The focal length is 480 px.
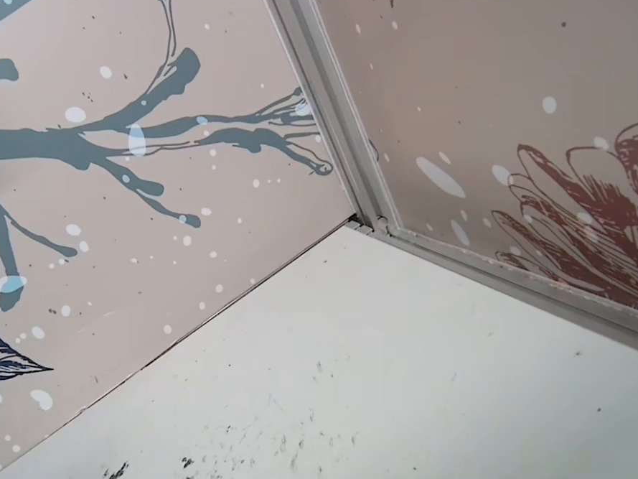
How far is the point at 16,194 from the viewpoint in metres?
0.485

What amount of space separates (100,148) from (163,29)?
0.133 m

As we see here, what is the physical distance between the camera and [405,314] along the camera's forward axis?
40.5 centimetres

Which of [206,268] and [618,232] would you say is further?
[206,268]

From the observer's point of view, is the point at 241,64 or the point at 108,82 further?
the point at 241,64

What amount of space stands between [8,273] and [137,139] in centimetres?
19.6

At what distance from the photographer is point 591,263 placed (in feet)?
1.254

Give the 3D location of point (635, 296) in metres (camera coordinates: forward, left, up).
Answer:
(0.365, -0.220, -0.040)

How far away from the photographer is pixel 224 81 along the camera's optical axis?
551mm

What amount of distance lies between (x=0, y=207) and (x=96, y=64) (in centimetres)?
17.2

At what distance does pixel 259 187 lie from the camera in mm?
591

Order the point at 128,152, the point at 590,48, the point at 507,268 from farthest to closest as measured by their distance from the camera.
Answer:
the point at 128,152 → the point at 507,268 → the point at 590,48

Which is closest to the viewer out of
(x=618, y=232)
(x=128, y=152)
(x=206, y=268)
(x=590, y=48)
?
(x=590, y=48)

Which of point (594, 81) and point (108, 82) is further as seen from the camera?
point (108, 82)

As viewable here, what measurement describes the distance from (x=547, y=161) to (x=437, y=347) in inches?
5.57

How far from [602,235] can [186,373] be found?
37.3 cm

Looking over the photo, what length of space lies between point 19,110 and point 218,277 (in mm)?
269

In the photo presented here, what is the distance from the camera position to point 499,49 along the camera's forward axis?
1.117 ft

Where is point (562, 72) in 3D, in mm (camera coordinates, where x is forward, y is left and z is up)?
(310, -138, 88)

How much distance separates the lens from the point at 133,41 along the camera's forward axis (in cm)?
50.5

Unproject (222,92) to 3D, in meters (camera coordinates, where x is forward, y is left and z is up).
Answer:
(0.553, 0.111, 0.150)

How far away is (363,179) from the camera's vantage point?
0.613 m

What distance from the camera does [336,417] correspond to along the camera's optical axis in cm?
33.9
